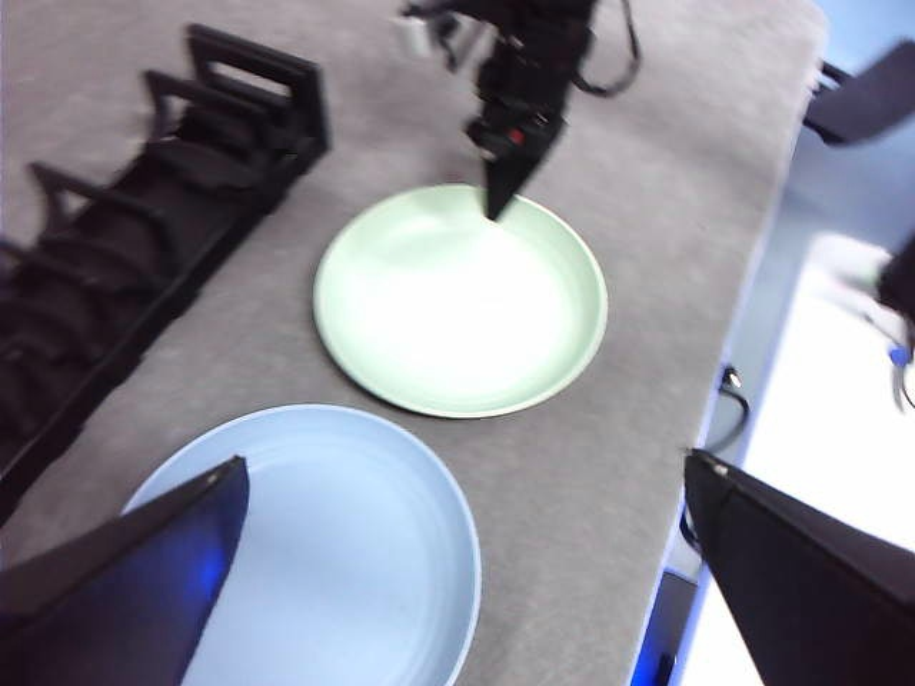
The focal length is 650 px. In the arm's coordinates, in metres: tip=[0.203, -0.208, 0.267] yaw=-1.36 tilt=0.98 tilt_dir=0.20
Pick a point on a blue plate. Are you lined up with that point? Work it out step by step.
Blue plate: at (336, 543)
Spot straight below the gripper: (462, 682)
Gap right in the image ≈ -0.071 m
Gap up in the image ≈ 0.069 m
Image right, in the arm's axes = (cos(yaw), sin(yaw)) = (cos(-1.36), sin(-1.36)) = (0.209, -0.978)
Image up, in the arm's axes = (-sin(yaw), cos(yaw)) = (0.978, 0.209)
Move = gap right × image right + gap up × image up = -0.071 × (0.209, -0.978) + 0.069 × (0.978, 0.209) = (0.053, 0.084) m
Goal = tip + move = (0.203, -0.208) + (0.053, 0.084) = (0.256, -0.124) m
Length of the move = √(0.053² + 0.084²) = 0.099 m
Lined up (within 0.02 m)? 0.099 ≥ 0.02, so no
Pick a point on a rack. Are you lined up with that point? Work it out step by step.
Rack: at (130, 257)
Spot straight below the gripper: (462, 682)
Gap right in the image ≈ -0.228 m
Gap up in the image ≈ 0.256 m
Image right, in the arm's axes = (cos(yaw), sin(yaw)) = (cos(-1.36), sin(-1.36)) = (0.209, -0.978)
Image up, in the arm's axes = (-sin(yaw), cos(yaw)) = (0.978, 0.209)
Move = gap right × image right + gap up × image up = -0.228 × (0.209, -0.978) + 0.256 × (0.978, 0.209) = (0.203, 0.276) m
Goal = tip + move = (0.203, -0.208) + (0.203, 0.276) = (0.406, 0.068) m
Length of the move = √(0.203² + 0.276²) = 0.343 m
Lined up (within 0.02 m)? 0.343 ≥ 0.02, so no
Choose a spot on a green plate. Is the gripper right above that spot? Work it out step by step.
Green plate: at (458, 306)
Spot straight below the gripper: (462, 682)
Gap right in the image ≈ -0.002 m
Gap up in the image ≈ 0.242 m
Image right, in the arm's axes = (cos(yaw), sin(yaw)) = (cos(-1.36), sin(-1.36)) = (0.209, -0.978)
Image up, in the arm's axes = (-sin(yaw), cos(yaw)) = (0.978, 0.209)
Move = gap right × image right + gap up × image up = -0.002 × (0.209, -0.978) + 0.242 × (0.978, 0.209) = (0.236, 0.053) m
Goal = tip + move = (0.203, -0.208) + (0.236, 0.053) = (0.439, -0.155) m
Length of the move = √(0.236² + 0.053²) = 0.242 m
Lined up (within 0.02 m)? 0.242 ≥ 0.02, so no
